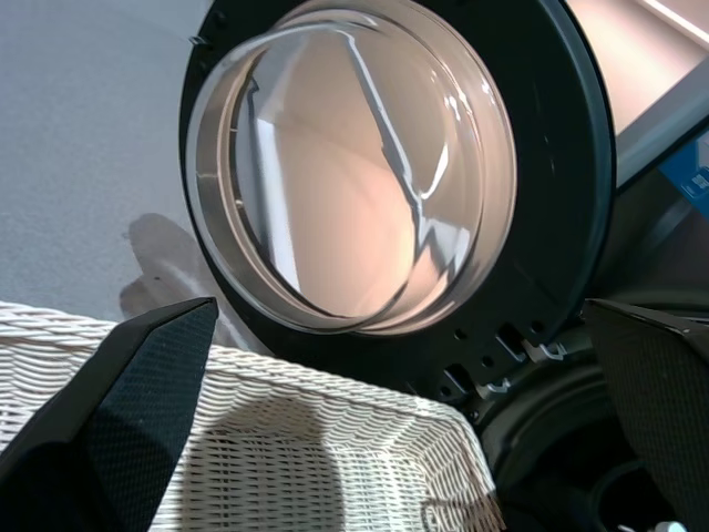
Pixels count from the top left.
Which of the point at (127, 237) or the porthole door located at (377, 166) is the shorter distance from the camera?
porthole door located at (377, 166)
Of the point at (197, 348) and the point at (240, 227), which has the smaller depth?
point at (197, 348)
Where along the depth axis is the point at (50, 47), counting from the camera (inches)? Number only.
34.1
